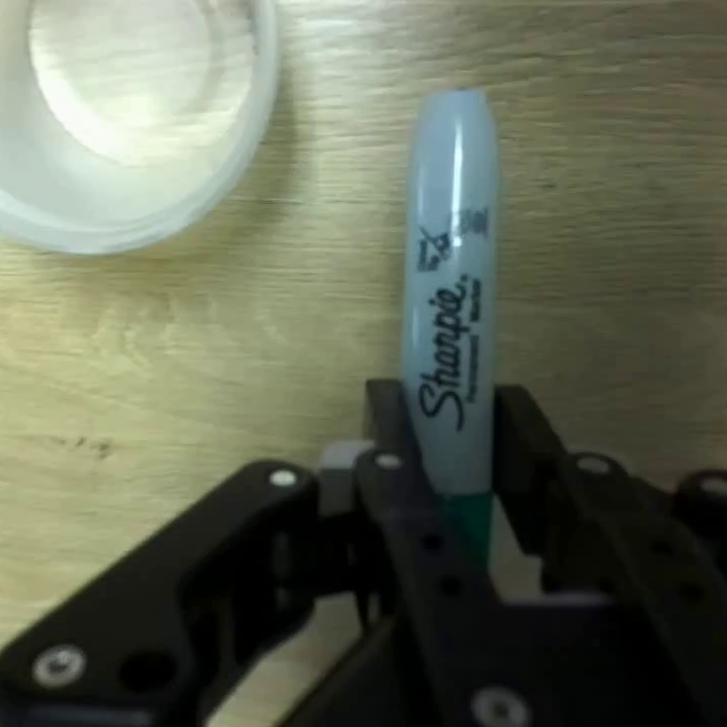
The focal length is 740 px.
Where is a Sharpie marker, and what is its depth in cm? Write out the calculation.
Location: (447, 336)
Endpoints: (404, 313), (495, 315)
Size in pixels = sqrt((495 - 404)^2 + (315 - 313)^2) = 91 px
Actual size ≈ 1.9 cm
Distance = focal length * actual size / size in pixels = 740 * 1.9 / 91 = 15.5 cm
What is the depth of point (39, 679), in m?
0.080
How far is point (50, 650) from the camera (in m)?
0.084
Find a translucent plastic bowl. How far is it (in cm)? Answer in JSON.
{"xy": [75, 109], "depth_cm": 26.8}
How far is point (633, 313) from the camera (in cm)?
27.9
